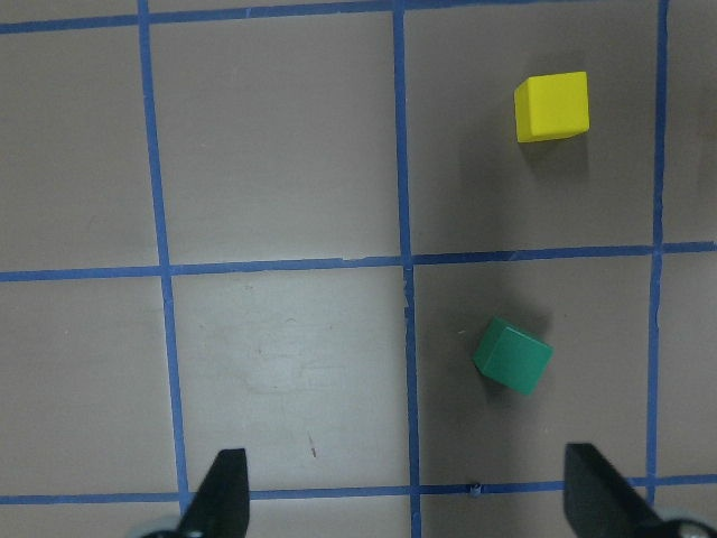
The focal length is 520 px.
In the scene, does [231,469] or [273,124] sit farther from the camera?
[273,124]

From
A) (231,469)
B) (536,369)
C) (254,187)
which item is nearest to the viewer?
(231,469)

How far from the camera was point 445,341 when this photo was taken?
0.517 m

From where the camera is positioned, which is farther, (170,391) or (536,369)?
(170,391)

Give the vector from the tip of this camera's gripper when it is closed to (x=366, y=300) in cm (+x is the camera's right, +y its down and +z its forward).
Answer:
(-0.8, -2.6, 35.4)

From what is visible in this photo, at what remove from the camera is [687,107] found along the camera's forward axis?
0.485m

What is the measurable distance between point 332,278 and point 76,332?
0.872 feet

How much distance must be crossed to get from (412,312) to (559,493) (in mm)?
244

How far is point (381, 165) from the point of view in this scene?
498mm

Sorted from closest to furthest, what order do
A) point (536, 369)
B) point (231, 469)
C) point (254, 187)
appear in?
1. point (231, 469)
2. point (536, 369)
3. point (254, 187)

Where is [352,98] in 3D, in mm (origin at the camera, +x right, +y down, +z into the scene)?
(-11, -161, 491)

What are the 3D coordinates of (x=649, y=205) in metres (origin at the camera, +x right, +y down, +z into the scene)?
(0.274, -0.060, 0.496)

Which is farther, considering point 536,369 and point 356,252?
point 356,252

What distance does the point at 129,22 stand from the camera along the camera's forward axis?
0.487 metres

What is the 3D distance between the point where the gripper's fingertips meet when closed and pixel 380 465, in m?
0.401

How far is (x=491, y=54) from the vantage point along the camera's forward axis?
19.03 inches

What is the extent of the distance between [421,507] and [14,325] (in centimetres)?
45.8

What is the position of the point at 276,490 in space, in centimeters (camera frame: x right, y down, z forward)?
(-9.1, 23.2, 54.0)

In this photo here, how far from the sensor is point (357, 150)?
497 mm

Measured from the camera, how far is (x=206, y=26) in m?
0.486

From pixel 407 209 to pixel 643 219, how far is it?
0.227m

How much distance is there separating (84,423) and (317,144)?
14.73 inches

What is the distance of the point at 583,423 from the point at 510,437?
7.4cm

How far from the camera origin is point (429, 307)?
51.3cm

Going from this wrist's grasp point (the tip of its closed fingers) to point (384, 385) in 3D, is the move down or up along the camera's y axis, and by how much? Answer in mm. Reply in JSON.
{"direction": "down", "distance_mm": 60}

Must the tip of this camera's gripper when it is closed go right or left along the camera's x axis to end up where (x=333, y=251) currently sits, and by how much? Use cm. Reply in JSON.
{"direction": "left", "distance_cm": 4.1}

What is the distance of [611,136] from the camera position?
490mm
